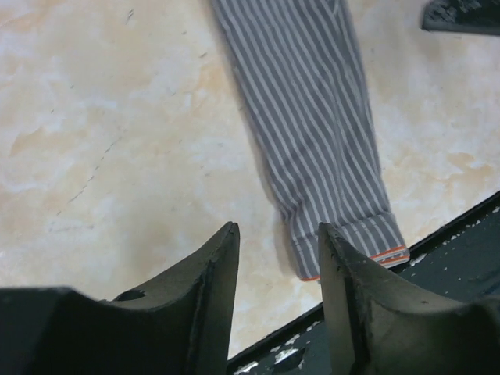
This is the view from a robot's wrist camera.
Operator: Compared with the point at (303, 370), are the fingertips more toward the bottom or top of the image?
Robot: top
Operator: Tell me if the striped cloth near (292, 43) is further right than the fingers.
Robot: yes
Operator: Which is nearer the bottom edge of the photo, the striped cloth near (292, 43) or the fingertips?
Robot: the fingertips
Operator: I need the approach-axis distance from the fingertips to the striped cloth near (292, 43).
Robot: approx. 15.6 cm
